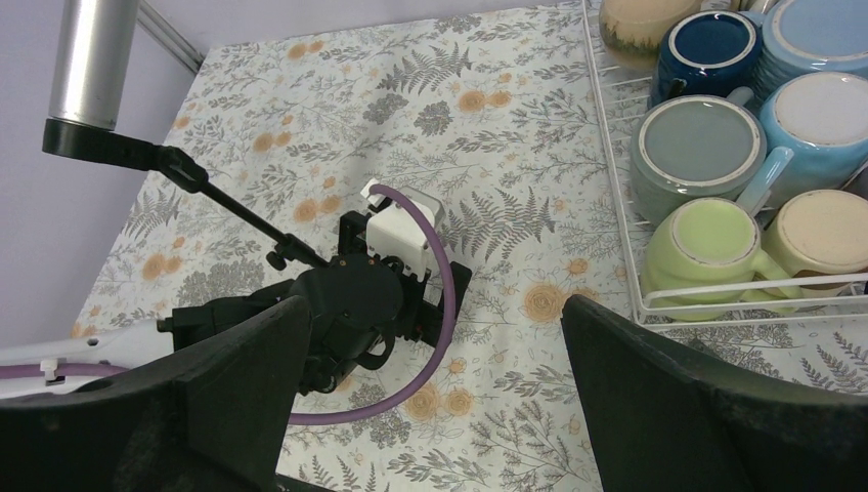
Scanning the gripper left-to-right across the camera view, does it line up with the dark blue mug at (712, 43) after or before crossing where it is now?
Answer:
After.
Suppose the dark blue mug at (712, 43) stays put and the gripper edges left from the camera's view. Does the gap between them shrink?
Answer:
No.
